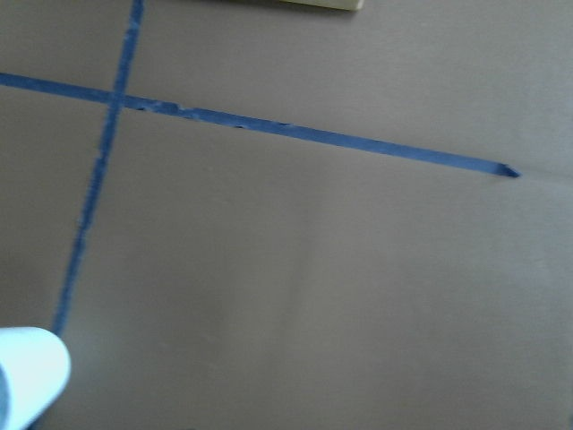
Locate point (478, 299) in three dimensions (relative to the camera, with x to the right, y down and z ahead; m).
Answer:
(0.147, 0.066, 0.319)

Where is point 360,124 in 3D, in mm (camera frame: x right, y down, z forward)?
(58, -70, 328)

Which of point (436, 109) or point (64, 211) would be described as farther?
point (436, 109)

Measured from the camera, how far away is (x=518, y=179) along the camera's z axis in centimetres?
33.0

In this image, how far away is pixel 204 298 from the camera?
0.310 meters

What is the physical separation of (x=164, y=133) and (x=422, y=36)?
222 mm

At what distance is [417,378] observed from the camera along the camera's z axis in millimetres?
312

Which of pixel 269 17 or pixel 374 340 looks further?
pixel 269 17

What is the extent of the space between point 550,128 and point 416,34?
0.435 ft

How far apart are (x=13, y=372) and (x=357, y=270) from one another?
0.227 meters

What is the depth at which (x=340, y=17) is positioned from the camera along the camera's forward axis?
33.7cm

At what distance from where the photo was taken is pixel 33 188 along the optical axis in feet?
1.021

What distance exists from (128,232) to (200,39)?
16.1cm

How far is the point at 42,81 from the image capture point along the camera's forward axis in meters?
0.320

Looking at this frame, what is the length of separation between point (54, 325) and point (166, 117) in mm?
175

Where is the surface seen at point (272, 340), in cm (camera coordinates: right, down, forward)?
(-1.1, 9.5, 30.9)

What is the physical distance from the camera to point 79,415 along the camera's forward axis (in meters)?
0.297

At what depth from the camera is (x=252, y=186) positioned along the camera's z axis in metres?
0.319

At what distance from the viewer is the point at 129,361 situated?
0.302 metres

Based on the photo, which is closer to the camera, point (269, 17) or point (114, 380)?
point (114, 380)

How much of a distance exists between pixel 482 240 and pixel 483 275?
27 millimetres
